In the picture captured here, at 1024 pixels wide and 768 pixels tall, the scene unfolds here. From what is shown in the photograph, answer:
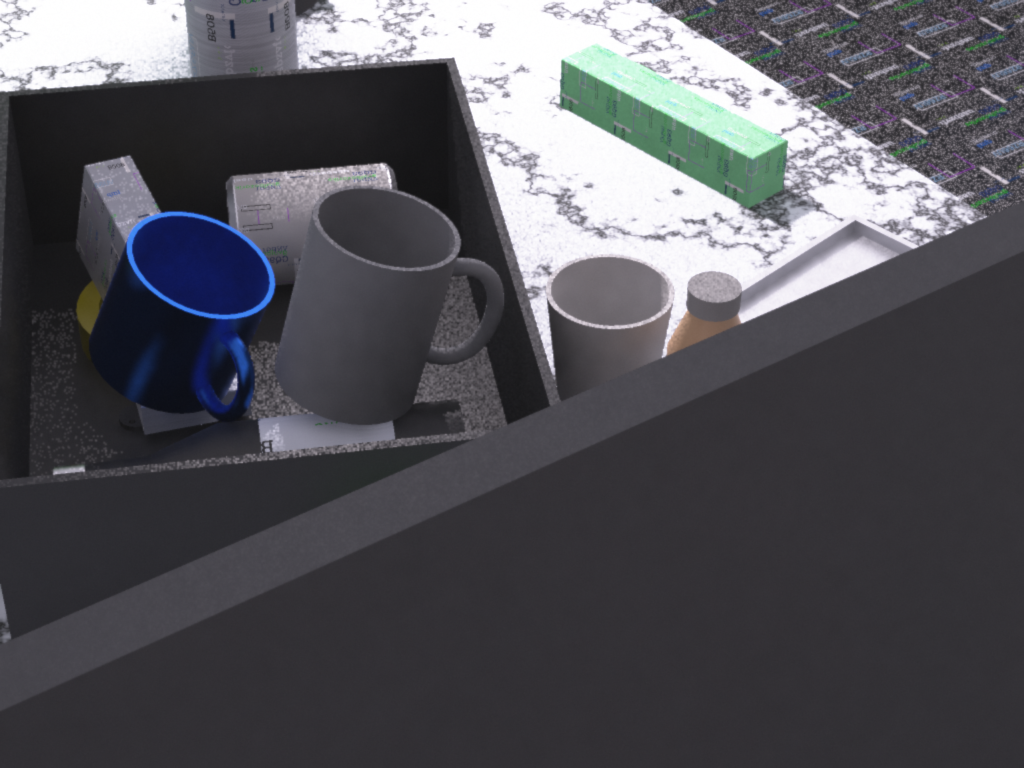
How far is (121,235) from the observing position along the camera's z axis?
4.088ft

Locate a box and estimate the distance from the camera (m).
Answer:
[674, 124], 1.472 m

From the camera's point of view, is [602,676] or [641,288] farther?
[641,288]

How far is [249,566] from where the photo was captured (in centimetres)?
51.4

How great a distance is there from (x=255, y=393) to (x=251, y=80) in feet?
0.727

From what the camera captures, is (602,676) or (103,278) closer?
(602,676)

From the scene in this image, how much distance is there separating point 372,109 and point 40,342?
0.271 metres

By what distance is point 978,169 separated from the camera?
296.8 centimetres

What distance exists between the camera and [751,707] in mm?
676

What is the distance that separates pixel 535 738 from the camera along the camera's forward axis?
0.611 m

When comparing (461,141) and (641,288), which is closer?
(641,288)

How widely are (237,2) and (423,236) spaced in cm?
31.6

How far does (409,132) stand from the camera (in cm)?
139.9

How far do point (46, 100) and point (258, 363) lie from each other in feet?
0.745

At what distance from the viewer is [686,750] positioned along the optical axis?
66.6 centimetres

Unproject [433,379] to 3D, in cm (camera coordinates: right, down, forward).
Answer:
(-4.9, -0.3, 128.9)

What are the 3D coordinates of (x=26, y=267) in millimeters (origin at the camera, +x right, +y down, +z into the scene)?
(-316, -76, 1332)

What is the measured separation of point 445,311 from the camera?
4.417ft
